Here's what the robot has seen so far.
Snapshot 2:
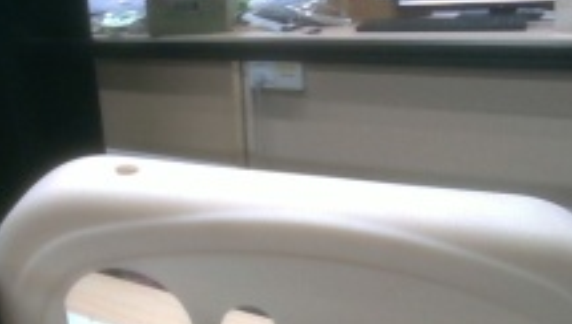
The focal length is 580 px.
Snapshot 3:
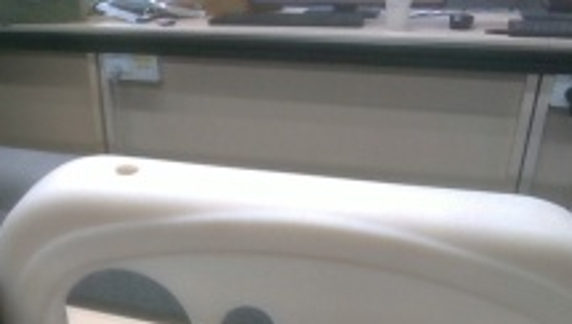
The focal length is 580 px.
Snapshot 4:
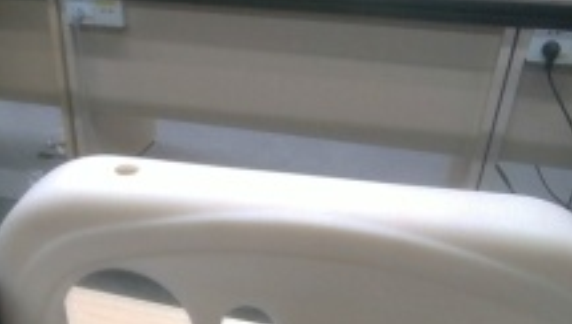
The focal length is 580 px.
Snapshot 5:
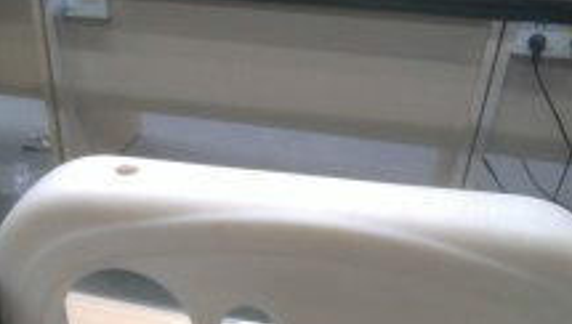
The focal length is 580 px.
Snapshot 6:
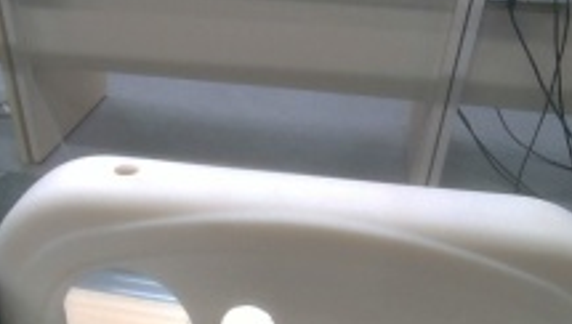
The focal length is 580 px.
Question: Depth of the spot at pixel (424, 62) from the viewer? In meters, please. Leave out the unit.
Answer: 1.5

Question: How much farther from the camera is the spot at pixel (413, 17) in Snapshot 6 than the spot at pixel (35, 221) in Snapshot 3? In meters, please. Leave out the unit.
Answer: 1.4

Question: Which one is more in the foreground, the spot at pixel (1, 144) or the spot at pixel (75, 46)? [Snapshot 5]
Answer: spot at pixel (75, 46)

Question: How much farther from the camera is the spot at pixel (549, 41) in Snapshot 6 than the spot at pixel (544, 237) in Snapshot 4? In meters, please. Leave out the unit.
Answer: 1.3

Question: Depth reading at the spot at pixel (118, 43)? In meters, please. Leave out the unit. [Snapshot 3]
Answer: 1.1

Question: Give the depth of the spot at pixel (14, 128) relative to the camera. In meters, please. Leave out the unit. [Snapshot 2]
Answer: 1.5

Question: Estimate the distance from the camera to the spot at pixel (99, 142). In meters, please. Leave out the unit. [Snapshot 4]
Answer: 1.8

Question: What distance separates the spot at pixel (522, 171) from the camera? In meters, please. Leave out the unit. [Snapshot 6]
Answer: 1.9

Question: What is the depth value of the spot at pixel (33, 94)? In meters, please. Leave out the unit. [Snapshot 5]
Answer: 1.7

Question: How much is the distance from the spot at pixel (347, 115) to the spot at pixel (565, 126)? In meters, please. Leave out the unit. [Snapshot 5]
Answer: 0.5

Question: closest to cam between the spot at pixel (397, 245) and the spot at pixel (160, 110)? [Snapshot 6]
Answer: spot at pixel (397, 245)

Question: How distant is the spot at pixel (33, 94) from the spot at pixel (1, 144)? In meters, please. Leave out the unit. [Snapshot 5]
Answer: 0.6

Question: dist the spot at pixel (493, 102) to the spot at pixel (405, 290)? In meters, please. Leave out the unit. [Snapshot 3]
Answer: 1.5

